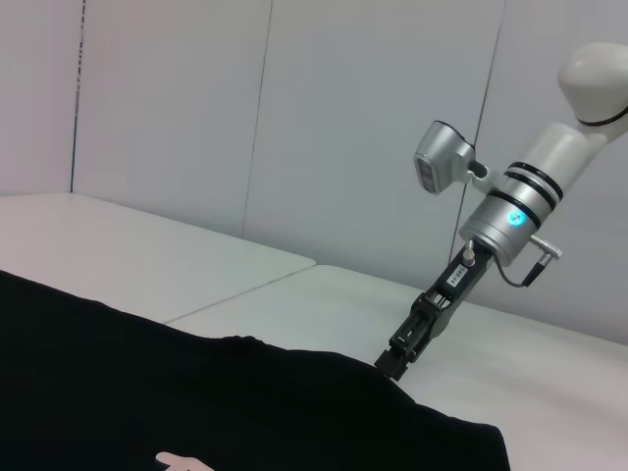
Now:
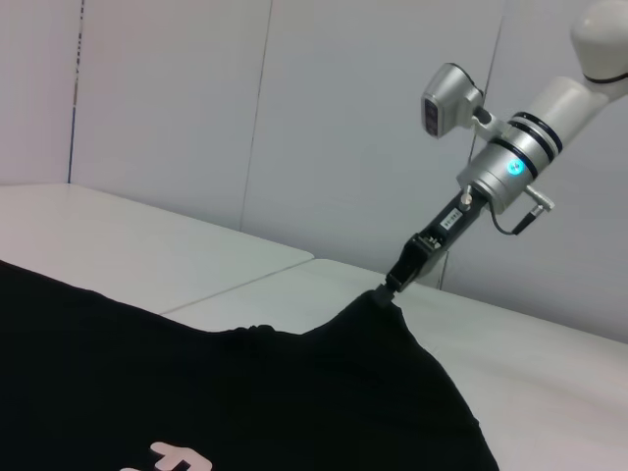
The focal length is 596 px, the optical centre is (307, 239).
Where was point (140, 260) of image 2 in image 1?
[143, 269]
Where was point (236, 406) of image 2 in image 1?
[241, 415]
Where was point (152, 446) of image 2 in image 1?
[158, 456]
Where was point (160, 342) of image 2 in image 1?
[164, 352]
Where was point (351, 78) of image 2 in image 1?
[351, 86]
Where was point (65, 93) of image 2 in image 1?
[66, 103]
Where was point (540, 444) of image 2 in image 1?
[543, 450]
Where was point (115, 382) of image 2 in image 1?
[120, 392]
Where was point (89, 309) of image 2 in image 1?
[93, 319]
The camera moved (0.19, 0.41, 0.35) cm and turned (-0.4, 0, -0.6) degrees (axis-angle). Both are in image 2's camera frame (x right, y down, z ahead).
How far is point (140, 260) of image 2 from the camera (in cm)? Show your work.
In image 1: (143, 269)
Lens distortion: small
With the camera's turn undone = (143, 269) rotated by (0.4, 0, 0.6) degrees = (143, 263)
Shift in x = 143 - 140 = 3 px, too small to triangulate
Estimated depth ≈ 79.6 cm
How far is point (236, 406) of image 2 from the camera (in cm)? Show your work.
In image 1: (241, 415)
Lens distortion: small
With the camera's turn undone = (241, 415) rotated by (0.4, 0, 0.6) degrees = (239, 410)
Shift in y = 410 - 406 = 4 px, too small to triangulate
Estimated depth ≈ 46.5 cm
